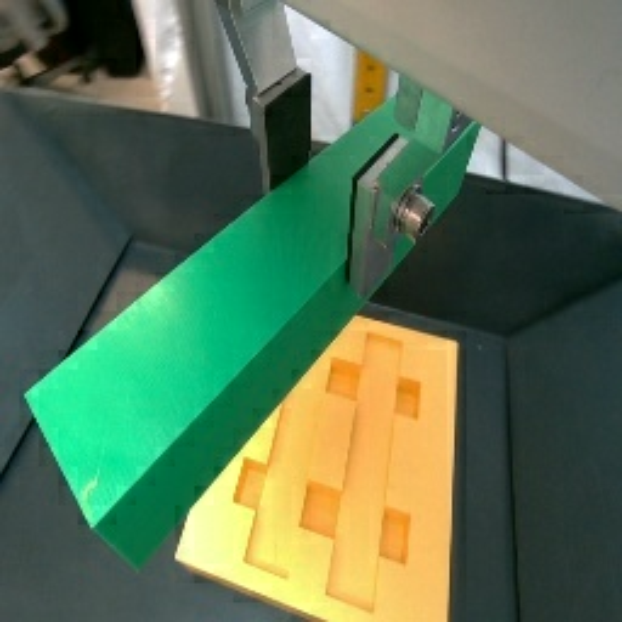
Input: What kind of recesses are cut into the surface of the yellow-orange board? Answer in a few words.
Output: long slots and small rectangular pockets
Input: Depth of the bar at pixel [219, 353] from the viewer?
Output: approximately 10.7 centimetres
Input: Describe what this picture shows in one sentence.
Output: A gripper holds a long green block above a dark-walled bin, with a yellow-orange board with cut-out slots lying at the bottom.
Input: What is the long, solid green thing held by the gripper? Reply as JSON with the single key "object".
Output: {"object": "rectangular block"}
